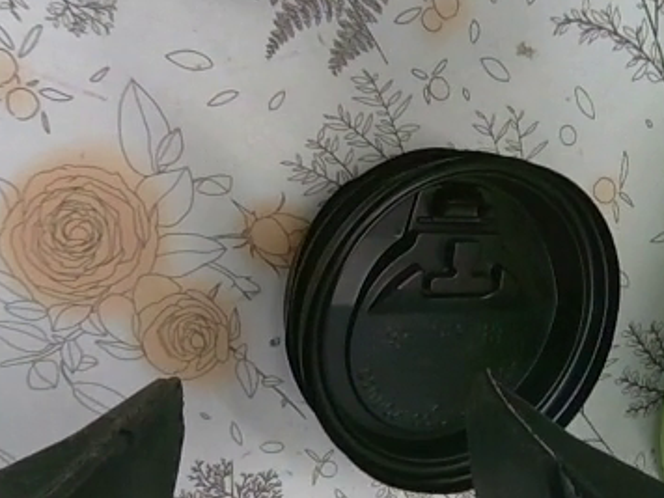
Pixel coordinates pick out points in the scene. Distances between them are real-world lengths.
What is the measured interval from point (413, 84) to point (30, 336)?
0.132m

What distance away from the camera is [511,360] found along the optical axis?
20.9 centimetres

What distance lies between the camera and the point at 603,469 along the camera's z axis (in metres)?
0.094

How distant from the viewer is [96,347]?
210 millimetres

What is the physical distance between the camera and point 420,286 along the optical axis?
197mm

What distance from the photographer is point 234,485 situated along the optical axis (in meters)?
0.224

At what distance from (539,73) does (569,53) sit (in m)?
0.012

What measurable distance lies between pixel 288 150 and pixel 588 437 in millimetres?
142

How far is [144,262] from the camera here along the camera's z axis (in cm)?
21.0

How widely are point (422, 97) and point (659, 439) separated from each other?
0.148m

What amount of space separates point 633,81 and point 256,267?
0.436 ft

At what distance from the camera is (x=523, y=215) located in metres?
0.200

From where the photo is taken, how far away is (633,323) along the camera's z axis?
24.7 cm

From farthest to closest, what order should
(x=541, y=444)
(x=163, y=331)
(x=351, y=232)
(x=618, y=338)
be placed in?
(x=618, y=338) > (x=163, y=331) > (x=351, y=232) > (x=541, y=444)

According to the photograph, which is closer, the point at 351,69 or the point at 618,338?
the point at 351,69

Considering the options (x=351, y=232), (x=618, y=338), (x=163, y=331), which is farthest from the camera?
(x=618, y=338)

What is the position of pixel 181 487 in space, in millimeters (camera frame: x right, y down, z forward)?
(-46, 73, 220)

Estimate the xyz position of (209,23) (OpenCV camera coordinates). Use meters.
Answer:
(-0.034, -0.062, 0.205)

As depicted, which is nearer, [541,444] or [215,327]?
[541,444]

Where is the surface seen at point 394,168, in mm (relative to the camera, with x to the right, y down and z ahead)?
(17, -21, 197)

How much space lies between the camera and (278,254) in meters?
0.218

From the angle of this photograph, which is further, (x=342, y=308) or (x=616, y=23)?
(x=616, y=23)

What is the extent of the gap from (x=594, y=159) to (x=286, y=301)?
0.358ft
